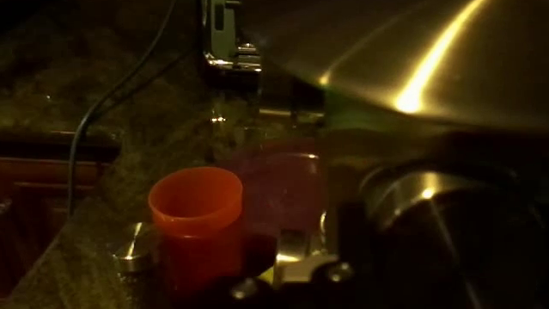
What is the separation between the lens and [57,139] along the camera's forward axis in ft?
2.891

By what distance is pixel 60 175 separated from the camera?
92.9 cm

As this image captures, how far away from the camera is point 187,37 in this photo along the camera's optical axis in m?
1.125

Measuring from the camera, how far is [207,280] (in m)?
0.538

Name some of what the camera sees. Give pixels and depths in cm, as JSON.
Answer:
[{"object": "orange cup", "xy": [199, 225], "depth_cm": 50.4}]

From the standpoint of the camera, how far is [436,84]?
140mm

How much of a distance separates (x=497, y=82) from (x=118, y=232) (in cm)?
56.8

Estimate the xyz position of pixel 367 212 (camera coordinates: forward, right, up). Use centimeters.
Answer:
(15.3, 2.3, -1.4)

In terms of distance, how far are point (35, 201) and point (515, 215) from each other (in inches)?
36.34

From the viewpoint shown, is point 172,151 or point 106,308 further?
point 172,151

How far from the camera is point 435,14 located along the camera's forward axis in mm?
160

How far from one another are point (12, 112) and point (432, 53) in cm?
86.8

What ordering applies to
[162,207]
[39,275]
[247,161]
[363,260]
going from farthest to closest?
[247,161] > [39,275] > [162,207] > [363,260]

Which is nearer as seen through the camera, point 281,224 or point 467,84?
point 467,84

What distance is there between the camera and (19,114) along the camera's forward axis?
2.990 feet

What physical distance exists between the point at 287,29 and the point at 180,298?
0.409 metres

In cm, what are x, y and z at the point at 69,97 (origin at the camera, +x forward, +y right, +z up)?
(95.0, -29.5, 8.2)

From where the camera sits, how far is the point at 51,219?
3.219 feet
